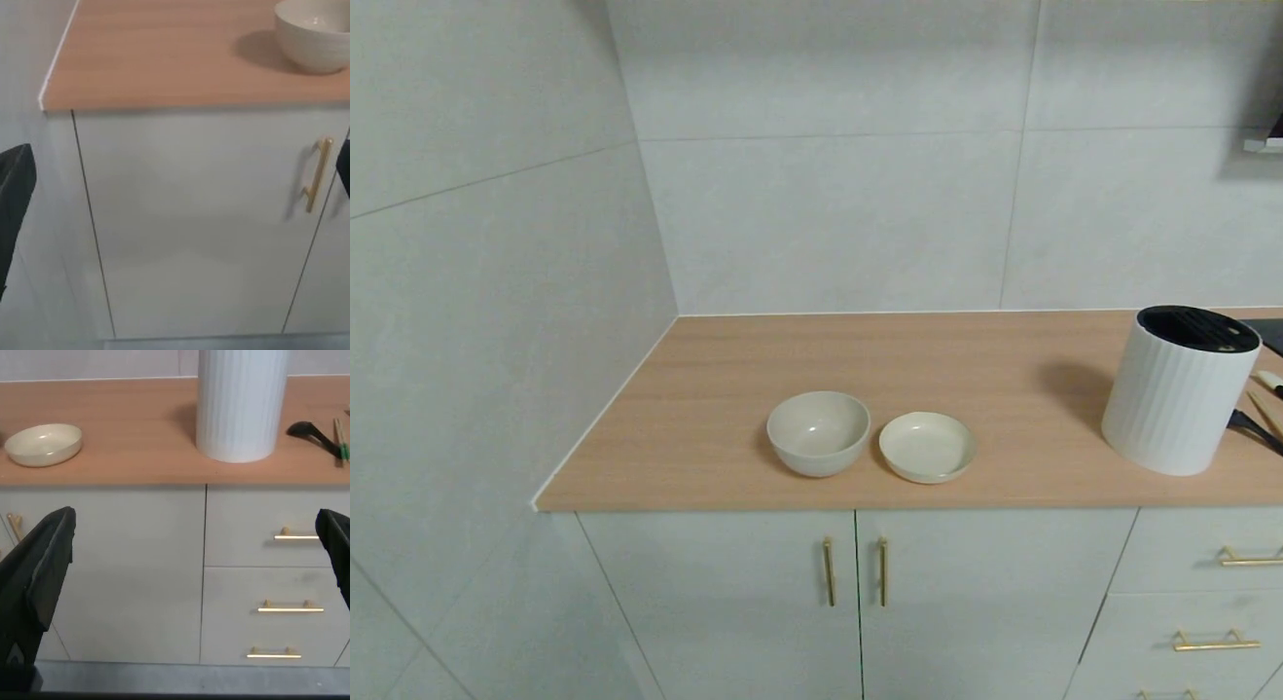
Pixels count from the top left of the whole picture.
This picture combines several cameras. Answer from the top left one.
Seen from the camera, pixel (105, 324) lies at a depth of 93.0 cm.
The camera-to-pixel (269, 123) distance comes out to 50.8 cm.
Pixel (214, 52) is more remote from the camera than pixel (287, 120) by 7.7 cm.
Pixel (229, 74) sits 51.9 cm from the camera.
